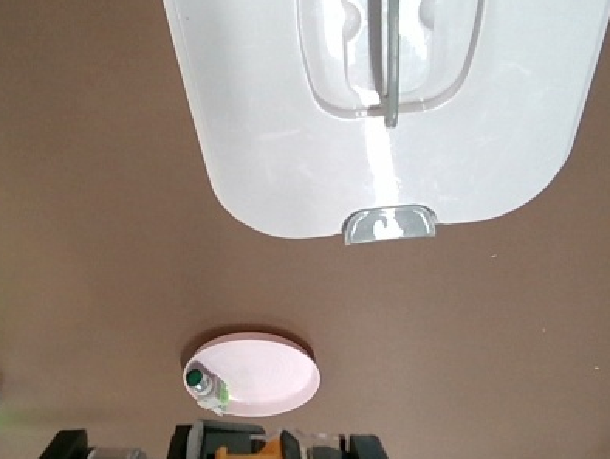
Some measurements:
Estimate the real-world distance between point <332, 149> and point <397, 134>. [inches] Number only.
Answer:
1.6
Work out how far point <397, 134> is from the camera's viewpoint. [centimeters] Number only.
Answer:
38.2
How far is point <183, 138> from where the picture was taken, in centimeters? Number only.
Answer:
55.0
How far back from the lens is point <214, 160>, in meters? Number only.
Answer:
0.389
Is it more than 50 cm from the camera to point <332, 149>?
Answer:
No.
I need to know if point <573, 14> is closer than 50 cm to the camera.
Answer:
Yes.
